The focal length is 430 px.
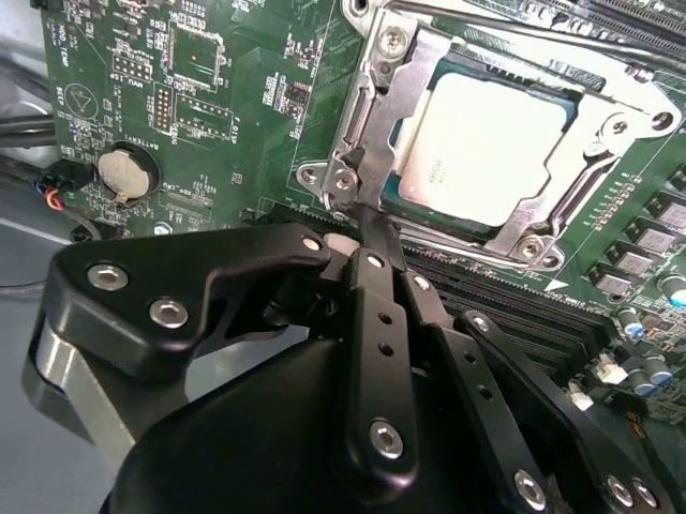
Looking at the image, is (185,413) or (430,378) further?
(430,378)

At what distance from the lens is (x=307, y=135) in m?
0.146

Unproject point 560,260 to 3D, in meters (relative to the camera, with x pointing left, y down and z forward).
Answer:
(-0.082, 0.003, 0.158)

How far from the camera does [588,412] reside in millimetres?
196

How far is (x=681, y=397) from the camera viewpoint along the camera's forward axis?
192 mm

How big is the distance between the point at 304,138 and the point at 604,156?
95mm

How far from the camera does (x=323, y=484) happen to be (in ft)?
0.202

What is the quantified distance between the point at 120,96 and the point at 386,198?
10.0 cm

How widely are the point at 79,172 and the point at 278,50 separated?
9.3cm

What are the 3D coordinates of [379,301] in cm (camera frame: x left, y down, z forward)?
(-0.9, 1.1, 10.1)

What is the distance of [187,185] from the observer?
0.165 metres

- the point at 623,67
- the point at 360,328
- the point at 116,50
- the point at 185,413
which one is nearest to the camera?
the point at 185,413

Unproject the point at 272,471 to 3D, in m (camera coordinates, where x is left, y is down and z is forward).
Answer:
(0.010, 0.031, 0.060)

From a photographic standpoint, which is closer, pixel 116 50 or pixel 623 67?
pixel 623 67

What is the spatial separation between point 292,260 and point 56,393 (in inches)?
2.19

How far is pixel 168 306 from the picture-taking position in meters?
0.074

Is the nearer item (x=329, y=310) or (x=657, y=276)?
(x=329, y=310)

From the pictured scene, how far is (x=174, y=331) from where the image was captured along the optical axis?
0.230 feet

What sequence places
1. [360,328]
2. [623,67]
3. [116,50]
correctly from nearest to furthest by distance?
[360,328] < [623,67] < [116,50]

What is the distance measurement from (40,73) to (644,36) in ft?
0.680

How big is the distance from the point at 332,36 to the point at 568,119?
2.90 inches

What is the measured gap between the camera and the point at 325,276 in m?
0.120

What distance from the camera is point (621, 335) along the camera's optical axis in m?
0.168
